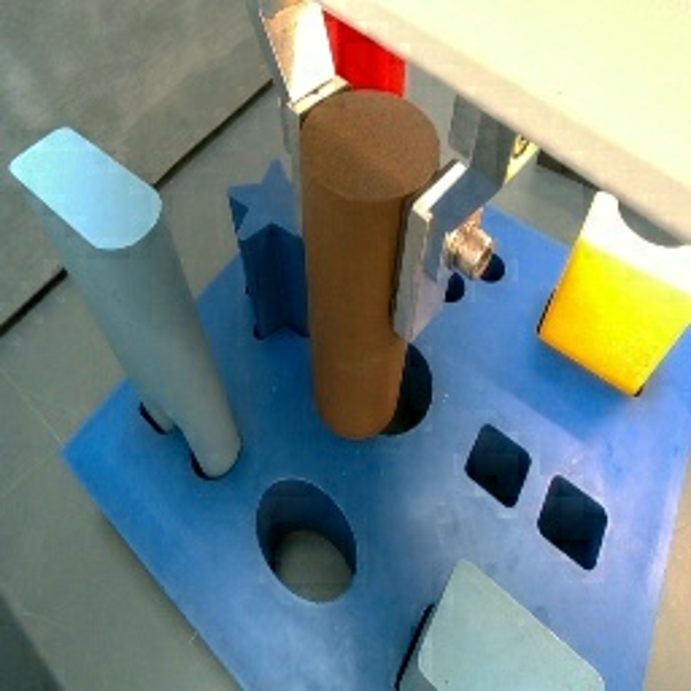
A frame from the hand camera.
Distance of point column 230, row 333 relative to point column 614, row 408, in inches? around 7.4 in
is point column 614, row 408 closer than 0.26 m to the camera yes
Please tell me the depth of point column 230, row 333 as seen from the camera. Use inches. around 8.7 in
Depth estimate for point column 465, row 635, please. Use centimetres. around 10.8 cm
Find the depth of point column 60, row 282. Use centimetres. around 31.0 cm
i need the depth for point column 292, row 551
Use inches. around 8.5 in
